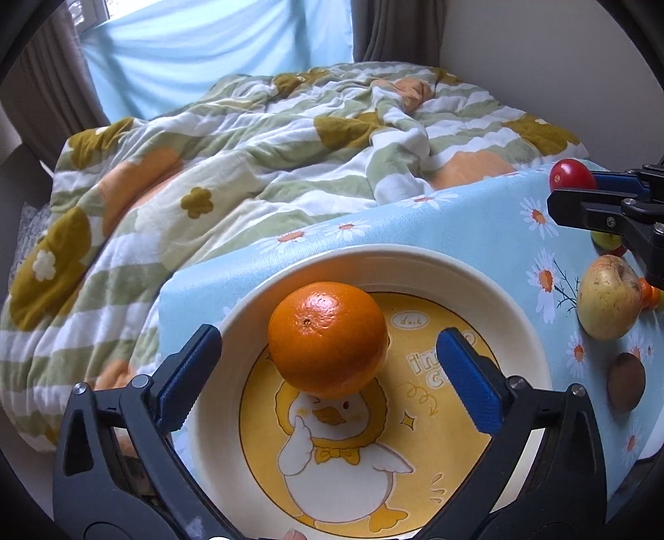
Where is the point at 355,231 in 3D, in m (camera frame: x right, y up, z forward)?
(0.021, 0.019, 0.207)

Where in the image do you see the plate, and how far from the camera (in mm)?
[415, 266], 148 mm

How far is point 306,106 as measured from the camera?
711 millimetres

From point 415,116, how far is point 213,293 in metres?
0.757

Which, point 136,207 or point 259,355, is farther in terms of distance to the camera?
point 136,207

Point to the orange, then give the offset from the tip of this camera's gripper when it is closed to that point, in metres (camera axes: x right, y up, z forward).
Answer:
(327,338), offset (-0.001, -0.002, -0.022)

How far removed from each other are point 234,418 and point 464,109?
964 millimetres

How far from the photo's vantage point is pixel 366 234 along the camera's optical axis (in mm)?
203

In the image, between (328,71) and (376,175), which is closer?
(376,175)

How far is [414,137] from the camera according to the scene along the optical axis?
441 mm

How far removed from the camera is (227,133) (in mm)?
590

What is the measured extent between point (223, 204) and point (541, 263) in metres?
0.521

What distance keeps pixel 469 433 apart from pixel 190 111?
0.829 m

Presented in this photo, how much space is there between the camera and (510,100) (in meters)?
0.765

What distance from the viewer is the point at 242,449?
11.2 centimetres

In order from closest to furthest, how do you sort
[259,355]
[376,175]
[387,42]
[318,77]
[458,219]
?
[259,355]
[458,219]
[376,175]
[318,77]
[387,42]

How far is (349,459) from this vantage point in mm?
111

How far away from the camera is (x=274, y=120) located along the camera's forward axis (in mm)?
582

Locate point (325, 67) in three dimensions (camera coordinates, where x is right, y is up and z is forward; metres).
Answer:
(-0.018, 0.799, 0.874)
